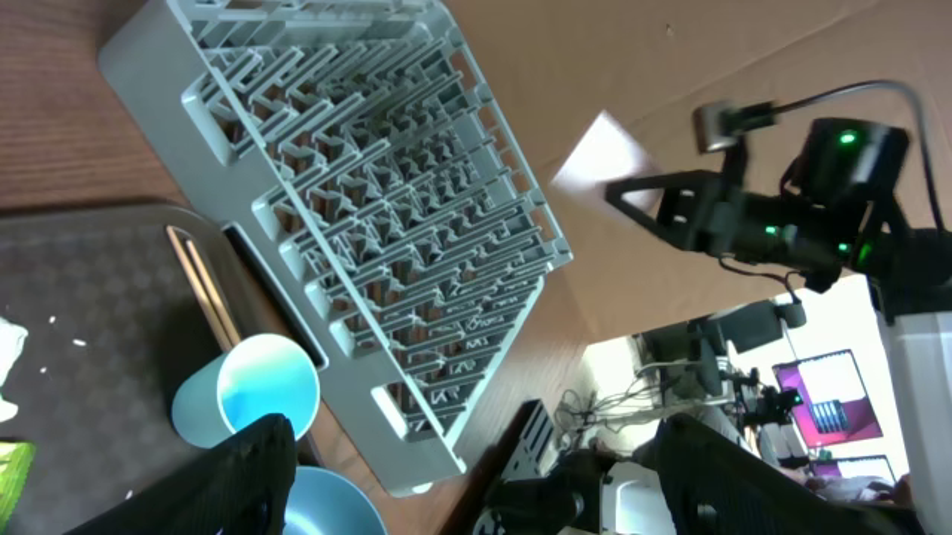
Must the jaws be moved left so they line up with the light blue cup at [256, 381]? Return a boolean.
True
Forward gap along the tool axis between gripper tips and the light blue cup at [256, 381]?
8.8 inches.
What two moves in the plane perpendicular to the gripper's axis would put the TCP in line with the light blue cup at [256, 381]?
6.8 inches to the left, 6.7 inches down.
